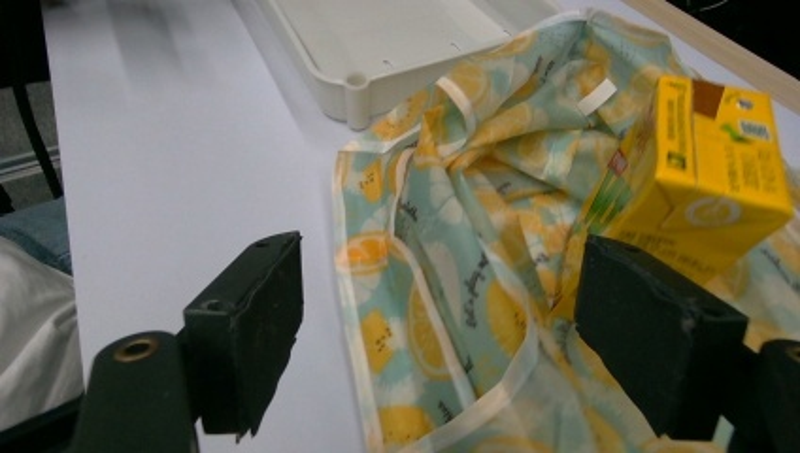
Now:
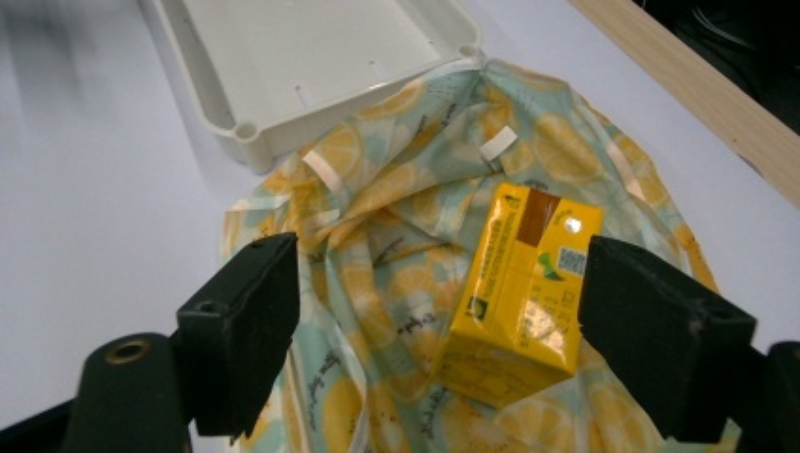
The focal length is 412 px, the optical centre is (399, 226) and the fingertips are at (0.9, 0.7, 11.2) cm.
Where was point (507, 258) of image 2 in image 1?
[689, 126]
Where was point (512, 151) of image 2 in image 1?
[612, 103]
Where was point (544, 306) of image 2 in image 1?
[742, 162]
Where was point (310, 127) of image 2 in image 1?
[408, 85]
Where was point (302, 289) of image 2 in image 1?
[446, 195]
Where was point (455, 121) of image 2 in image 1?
[559, 73]
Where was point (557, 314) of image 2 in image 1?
[758, 167]
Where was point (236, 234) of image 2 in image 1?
[345, 176]
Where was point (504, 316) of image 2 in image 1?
[707, 167]
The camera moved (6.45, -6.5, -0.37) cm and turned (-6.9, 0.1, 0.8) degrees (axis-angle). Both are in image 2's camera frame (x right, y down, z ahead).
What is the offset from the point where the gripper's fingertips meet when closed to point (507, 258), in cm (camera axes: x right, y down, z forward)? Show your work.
Same point in image 1: (689, 126)
Lens distortion: small
Without the rotation = (689, 126) rotated by (6.9, -0.1, -0.8) degrees = (697, 68)
Parallax in x = 697 - 507 = 190 px
Pixels from centre = 697 - 399 = 298 px
Depth = (focal length · move right - pixels from centre · move ahead) / parallax = (412 · 6.45 - 298 · (-0.37)) / 190 = (2657.4 - (-110.26)) / 190 = 2767.66 / 190 = 14.6 cm
Right of the camera = (x - centre x) · depth / focal length = (507 - 399) · 14.6 / 412 = 3.8 cm
Down from the camera = (y - centre y) · depth / focal length = (258 - 226) · 14.6 / 412 = 1.1 cm
From the fingertips = (right, down, depth) - fingertips = (3.8, 1.1, 14.6) - (0.9, 0.7, 11.2) = (2.9, 0.4, 3.4) cm
Between the fingers? no
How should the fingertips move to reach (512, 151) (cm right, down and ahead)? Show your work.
Same point in image 1: (612, 103)
Lens distortion: small
Without the rotation = (612, 103) rotated by (6.9, -0.1, -0.8) degrees = (619, 44)
Parallax in x = 619 - 512 = 107 px
Pixels from centre = 619 - 399 = 220 px
Depth = (focal length · move right - pixels from centre · move ahead) / parallax = (412 · 6.45 - 220 · (-0.37)) / 107 = (2657.4 - (-81.4)) / 107 = 2738.8 / 107 = 25.6 cm
Right of the camera = (x - centre x) · depth / focal length = (512 - 399) · 25.6 / 412 = 7.0 cm
Down from the camera = (y - centre y) · depth / focal length = (151 - 226) · 25.6 / 412 = -4.7 cm
From the fingertips = (right, down, depth) - fingertips = (7.0, -4.7, 25.6) - (0.9, 0.7, 11.2) = (6.1, -5.4, 14.4) cm
Between the fingers? no
